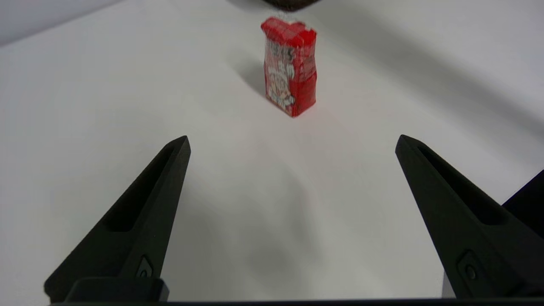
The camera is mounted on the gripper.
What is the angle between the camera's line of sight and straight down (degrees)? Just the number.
35
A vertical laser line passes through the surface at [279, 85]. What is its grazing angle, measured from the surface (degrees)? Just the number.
5
